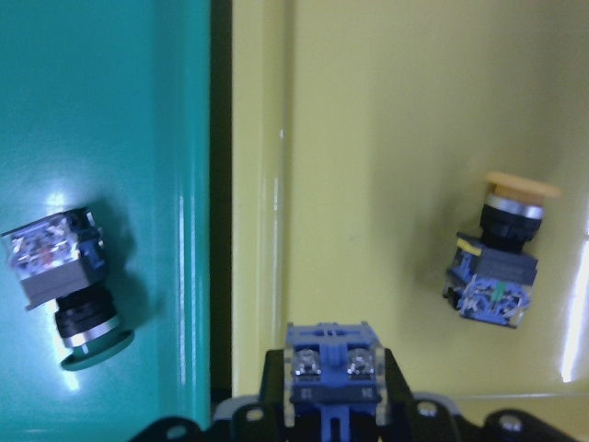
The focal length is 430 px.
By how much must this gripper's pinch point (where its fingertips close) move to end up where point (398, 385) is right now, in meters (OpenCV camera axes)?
(0.019, -0.008, -0.031)

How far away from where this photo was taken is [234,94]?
0.204 meters

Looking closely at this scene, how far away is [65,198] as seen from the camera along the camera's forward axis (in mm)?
235

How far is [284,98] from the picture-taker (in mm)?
230

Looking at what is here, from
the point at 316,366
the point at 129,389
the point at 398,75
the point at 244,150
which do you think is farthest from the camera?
the point at 129,389

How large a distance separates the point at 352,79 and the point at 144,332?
18.6 cm

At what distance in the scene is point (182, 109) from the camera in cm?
21.9

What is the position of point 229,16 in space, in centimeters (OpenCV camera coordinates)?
(-3.4, -10.5, 21.9)

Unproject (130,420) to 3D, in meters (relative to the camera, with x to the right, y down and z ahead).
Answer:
(-0.101, 0.121, 0.259)

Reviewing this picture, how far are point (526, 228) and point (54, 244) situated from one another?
239mm

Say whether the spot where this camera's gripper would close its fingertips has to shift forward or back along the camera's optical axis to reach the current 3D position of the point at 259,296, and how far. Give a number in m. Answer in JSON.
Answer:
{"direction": "forward", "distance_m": 0.061}

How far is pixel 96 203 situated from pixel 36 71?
0.074 meters

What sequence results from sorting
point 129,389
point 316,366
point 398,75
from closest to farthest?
point 316,366
point 398,75
point 129,389

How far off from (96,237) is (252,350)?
0.104 meters

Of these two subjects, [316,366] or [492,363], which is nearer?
[316,366]

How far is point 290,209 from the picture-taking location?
24.1cm

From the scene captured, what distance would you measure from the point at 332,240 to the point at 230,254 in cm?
5.9

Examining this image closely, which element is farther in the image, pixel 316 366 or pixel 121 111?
pixel 121 111

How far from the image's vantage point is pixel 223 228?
23.9 cm

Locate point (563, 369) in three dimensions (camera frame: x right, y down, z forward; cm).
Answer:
(16.9, 9.4, 26.9)

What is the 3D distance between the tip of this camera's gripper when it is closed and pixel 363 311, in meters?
0.099

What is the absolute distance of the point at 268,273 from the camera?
230mm

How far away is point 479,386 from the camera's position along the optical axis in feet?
0.879

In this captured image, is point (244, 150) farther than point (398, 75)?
No

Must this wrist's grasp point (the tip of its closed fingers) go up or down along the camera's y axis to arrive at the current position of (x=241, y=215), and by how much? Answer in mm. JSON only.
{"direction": "up", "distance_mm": 61}

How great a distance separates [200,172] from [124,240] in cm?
6.4

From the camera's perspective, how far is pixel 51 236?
0.693 ft
